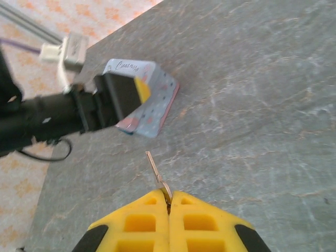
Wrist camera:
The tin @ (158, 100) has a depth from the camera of 14.9 inches.
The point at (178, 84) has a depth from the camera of 16.0 inches.
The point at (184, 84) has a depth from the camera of 15.7 inches.
